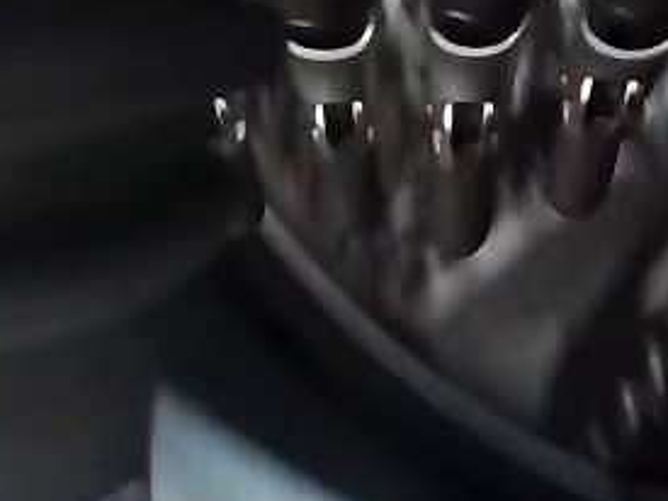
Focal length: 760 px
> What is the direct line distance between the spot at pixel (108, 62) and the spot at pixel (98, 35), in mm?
2
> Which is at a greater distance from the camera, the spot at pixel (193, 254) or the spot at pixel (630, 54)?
spot at pixel (630, 54)
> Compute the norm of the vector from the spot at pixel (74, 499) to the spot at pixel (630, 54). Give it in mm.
90
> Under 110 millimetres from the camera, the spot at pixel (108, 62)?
Yes
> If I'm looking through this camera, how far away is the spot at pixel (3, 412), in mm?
65
